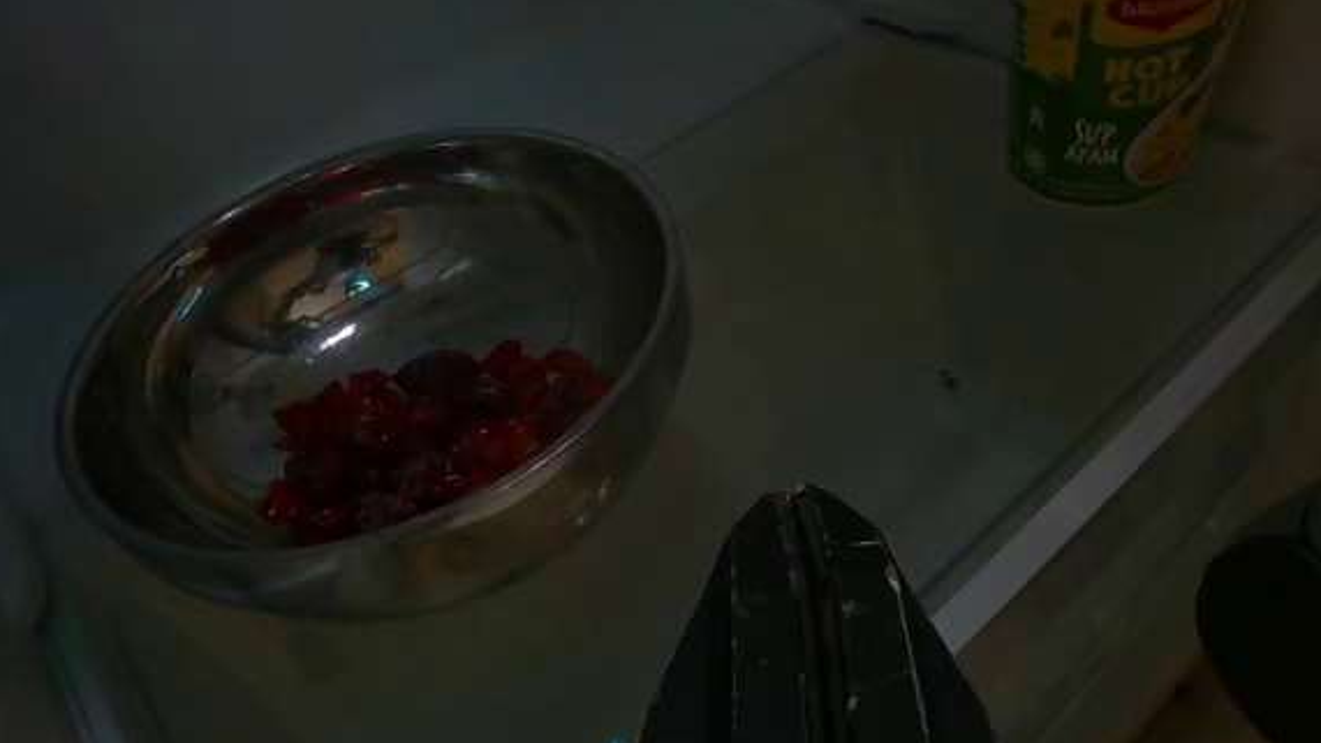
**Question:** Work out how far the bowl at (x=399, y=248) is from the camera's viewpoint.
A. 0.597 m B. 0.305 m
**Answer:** B.

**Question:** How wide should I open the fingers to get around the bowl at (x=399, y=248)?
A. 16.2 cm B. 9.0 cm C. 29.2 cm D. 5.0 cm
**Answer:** A.

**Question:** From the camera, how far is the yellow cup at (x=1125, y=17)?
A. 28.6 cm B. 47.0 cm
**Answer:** A.

